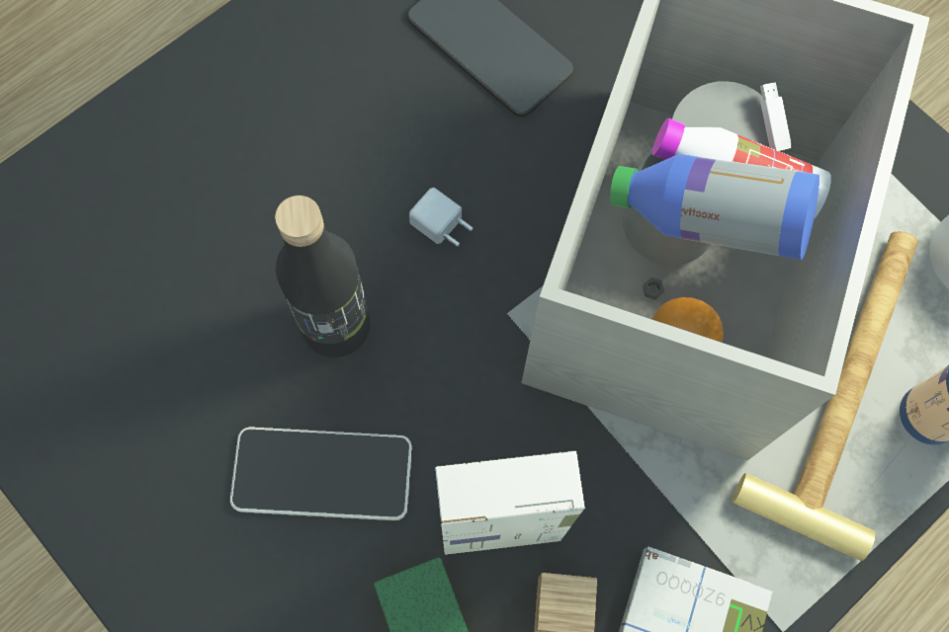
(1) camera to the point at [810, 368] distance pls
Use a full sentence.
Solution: Relative to the camera, the point at [810, 368] sits at a depth of 29.2 inches.
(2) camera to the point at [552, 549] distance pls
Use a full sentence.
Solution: Relative to the camera, the point at [552, 549] sits at a depth of 34.4 inches.
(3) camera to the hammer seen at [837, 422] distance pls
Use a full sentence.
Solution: Relative to the camera, the hammer seen at [837, 422] sits at a depth of 34.8 inches.
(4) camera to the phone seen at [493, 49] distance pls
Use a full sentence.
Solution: Relative to the camera, the phone seen at [493, 49] sits at a depth of 39.9 inches.
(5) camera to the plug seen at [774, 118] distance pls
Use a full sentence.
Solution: Relative to the camera, the plug seen at [774, 118] sits at a depth of 33.2 inches.
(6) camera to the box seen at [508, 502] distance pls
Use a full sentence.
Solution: Relative to the camera, the box seen at [508, 502] sits at a depth of 27.8 inches.
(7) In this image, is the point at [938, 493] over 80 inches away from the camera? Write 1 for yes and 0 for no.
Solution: 0
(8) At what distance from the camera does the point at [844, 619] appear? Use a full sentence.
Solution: The point at [844, 619] appears at a camera distance of 66.3 inches.
